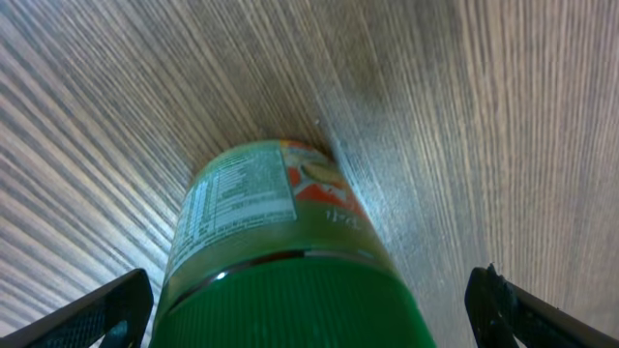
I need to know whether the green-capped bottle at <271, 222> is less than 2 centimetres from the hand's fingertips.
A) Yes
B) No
B)
